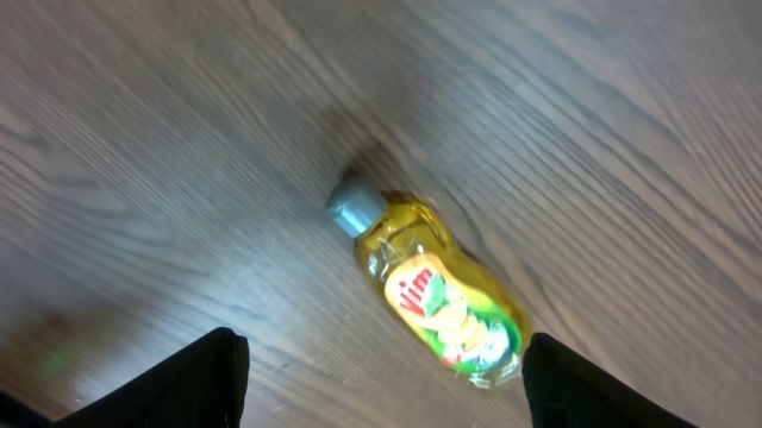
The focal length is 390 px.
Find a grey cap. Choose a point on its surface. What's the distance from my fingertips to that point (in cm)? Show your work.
Where the fingertips would meet: pixel (378, 351), depth ≈ 9.5 cm
Grey cap: pixel (355, 203), depth ≈ 21.6 cm
Ahead = object depth - fingertip depth = 21.6 - 9.5 = 12.1 cm
Right of the fingertips ≈ -1.4 cm
Down from the fingertips ≈ -4.0 cm
Distance = √(ahead² + right² + down²) = √(12.1² + (-1.4)² + (-4.0)²) = 12.8 cm
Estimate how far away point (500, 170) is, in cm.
24.2
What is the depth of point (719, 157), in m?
0.237
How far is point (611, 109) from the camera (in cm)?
22.9
